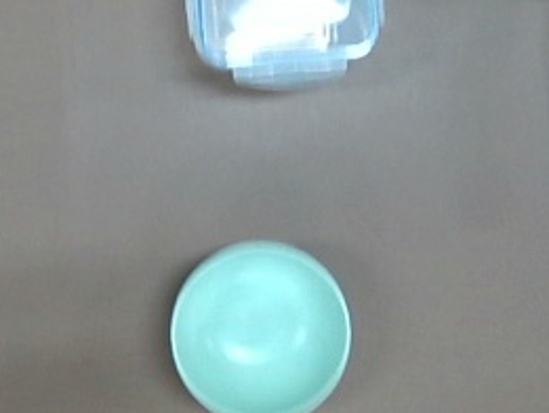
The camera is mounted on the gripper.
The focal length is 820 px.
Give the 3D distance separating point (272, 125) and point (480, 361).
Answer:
25.5 centimeters
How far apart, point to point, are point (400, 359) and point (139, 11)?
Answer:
34.8 centimeters
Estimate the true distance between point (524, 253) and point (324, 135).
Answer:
18.7 centimeters
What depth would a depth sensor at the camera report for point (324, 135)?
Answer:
65.9 centimeters
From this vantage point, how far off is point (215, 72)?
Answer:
64.5 centimeters
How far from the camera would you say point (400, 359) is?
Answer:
67.6 centimeters
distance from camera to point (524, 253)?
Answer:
68.2 centimeters
